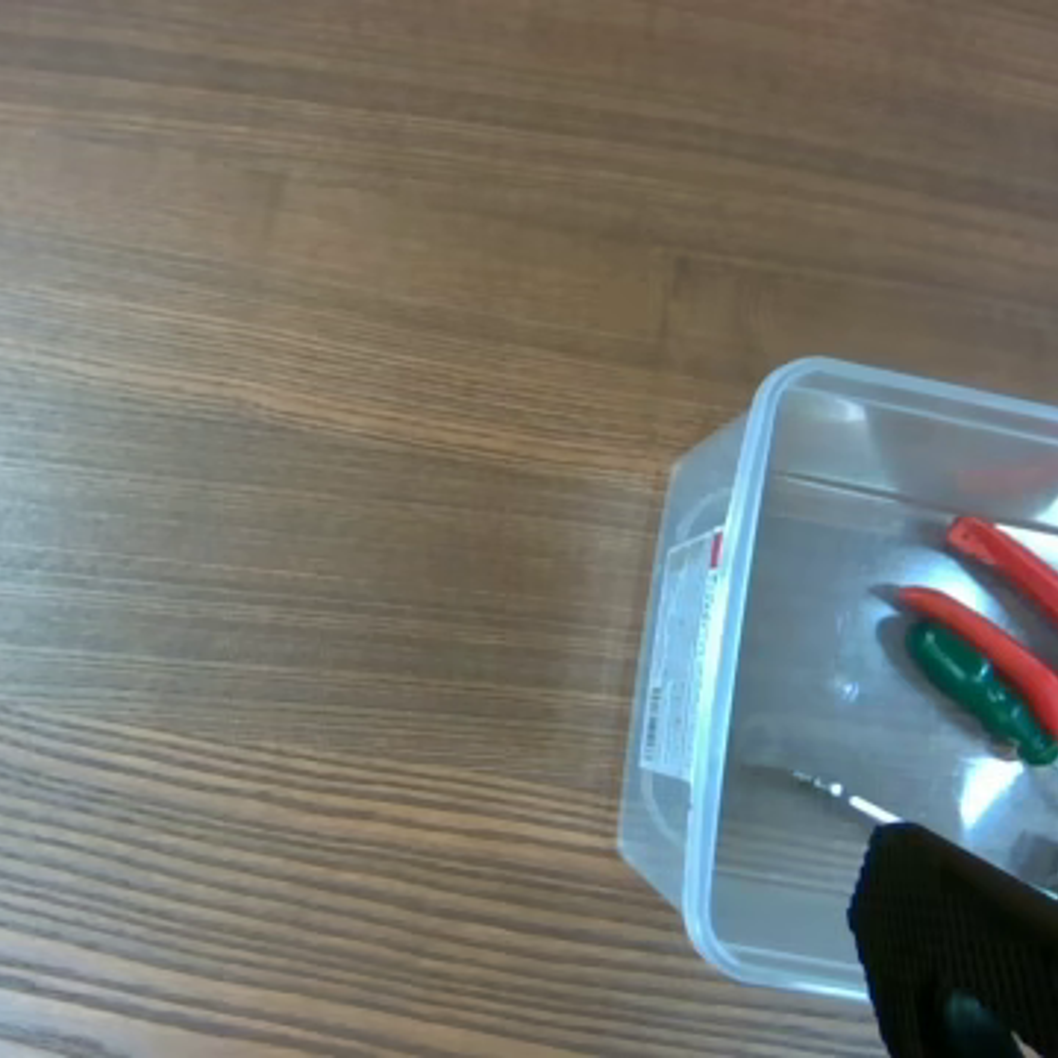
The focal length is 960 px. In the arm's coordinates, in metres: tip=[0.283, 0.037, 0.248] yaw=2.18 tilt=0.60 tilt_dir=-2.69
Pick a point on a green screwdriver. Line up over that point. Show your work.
Green screwdriver: pixel (956, 671)
Spot straight below the gripper: (336, 717)
Offset right in the image ≈ 0.241 m
Offset up in the image ≈ 0.018 m
Image right, in the arm's axes = (cos(yaw), sin(yaw)) = (cos(2.18), sin(2.18)) = (-0.572, 0.820)
Image up, in the arm's axes = (-sin(yaw), cos(yaw)) = (-0.820, -0.572)
Move = offset right · image right + offset up · image up = 0.241 · (-0.572, 0.820) + 0.018 · (-0.820, -0.572) = (-0.153, 0.187) m
New position = tip + move = (0.283, 0.037) + (-0.153, 0.187) = (0.130, 0.224) m
Distance to move = √((-0.153)² + 0.187²) = 0.242 m
Lined up before the move (within 0.02 m)? 0.242 ≥ 0.02, so no
